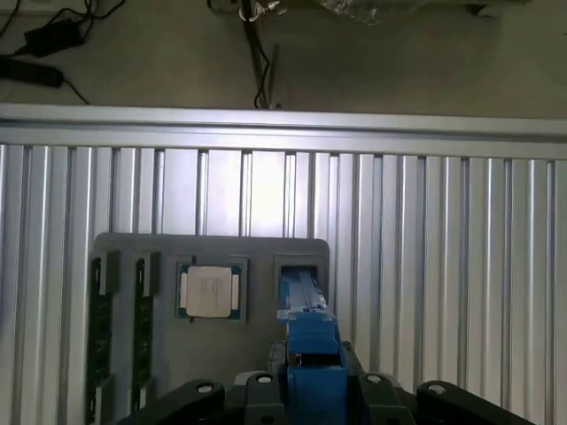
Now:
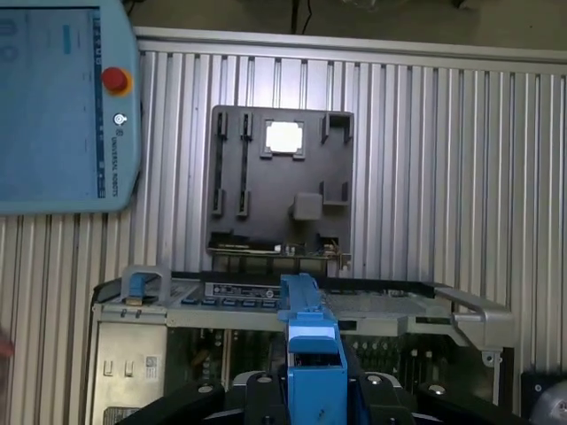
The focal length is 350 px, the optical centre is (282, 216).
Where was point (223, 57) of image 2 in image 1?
[115, 149]
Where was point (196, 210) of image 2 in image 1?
[73, 405]
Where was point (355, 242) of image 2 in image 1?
out of view
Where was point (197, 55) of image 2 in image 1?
[72, 148]
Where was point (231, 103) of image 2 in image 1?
[128, 228]
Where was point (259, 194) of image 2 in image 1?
[173, 380]
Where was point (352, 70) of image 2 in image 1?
[325, 165]
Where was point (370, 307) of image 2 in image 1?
out of view
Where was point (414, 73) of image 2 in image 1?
[429, 166]
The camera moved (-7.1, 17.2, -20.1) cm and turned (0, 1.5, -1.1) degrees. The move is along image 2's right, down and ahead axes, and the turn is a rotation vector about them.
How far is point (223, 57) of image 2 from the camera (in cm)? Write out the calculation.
Same point in image 1: (115, 149)
Lens distortion: small
Without the rotation = (115, 149) rotated by (0, -1.5, 1.1) degrees = (105, 145)
Disparity in x = 105 - 223 = -118 px
Pixels from centre = 105 - 282 = -177 px
Depth = (focal length * move right - pixels from centre * move ahead) / disparity = (350 * (-7.1) - (-177) * (-20.1)) / (-118) = (-2485 - 3557.7) / (-118) = -6042.7 / (-118) = 51.2 cm
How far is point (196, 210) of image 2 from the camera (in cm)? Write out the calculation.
Same point in image 1: (73, 405)
Lens distortion: small
Without the rotation = (73, 405) rotated by (0, -1.5, 1.1) degrees = (57, 404)
Disparity in y = 404 - 210 = 194 px
Pixels from centre = 404 - 216 = 188 px
Depth = (focal length * move down - pixels from centre * move ahead) / disparity = (350 * 17.2 - 188 * (-20.1)) / 194 = (6020 - (-3778.8)) / 194 = 9798.8 / 194 = 50.5 cm
